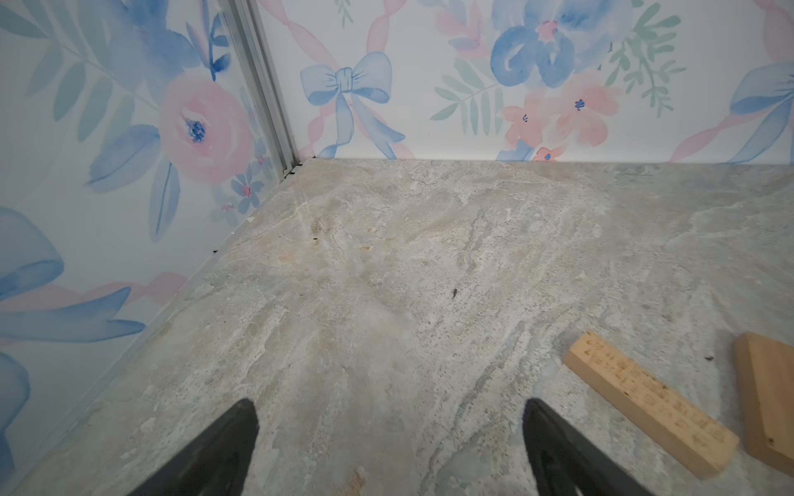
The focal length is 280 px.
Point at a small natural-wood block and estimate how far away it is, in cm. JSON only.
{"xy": [699, 441], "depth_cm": 13.9}
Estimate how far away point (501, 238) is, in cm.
27.9
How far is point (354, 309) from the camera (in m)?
0.230
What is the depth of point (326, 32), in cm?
38.0
